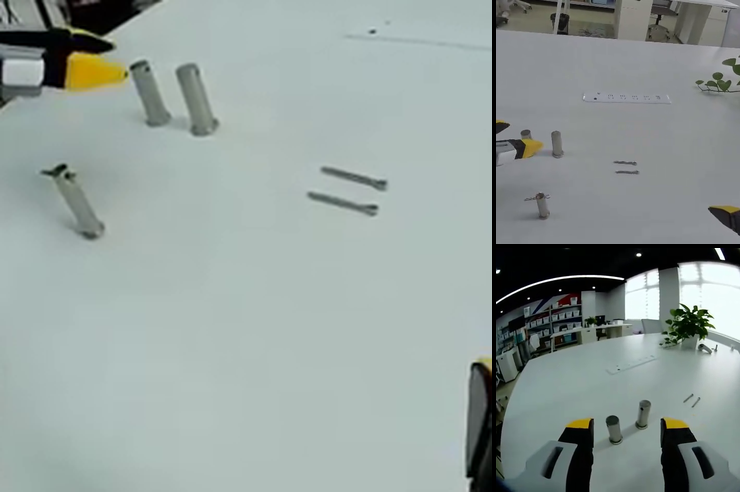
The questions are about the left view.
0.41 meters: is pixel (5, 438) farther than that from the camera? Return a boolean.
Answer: False
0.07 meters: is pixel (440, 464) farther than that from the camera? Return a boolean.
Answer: True
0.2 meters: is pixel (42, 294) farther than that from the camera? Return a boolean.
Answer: True
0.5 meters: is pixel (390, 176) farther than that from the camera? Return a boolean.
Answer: False
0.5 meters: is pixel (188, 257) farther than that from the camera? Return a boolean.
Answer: False
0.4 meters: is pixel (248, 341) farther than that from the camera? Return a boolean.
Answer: False
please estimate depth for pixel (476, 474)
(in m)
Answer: 0.076 meters
